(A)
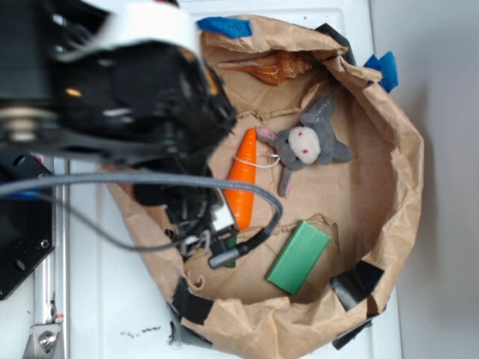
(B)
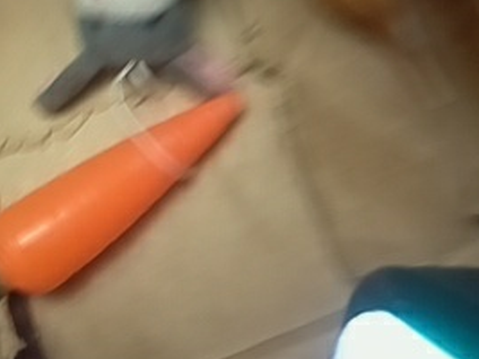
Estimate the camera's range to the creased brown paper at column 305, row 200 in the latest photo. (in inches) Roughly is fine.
9 inches.

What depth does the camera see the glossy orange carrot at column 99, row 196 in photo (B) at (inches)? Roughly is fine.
7 inches.

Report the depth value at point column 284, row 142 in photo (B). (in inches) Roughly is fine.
9 inches.

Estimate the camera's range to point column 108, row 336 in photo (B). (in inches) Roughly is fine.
8 inches.

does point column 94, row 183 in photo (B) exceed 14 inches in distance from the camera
No.

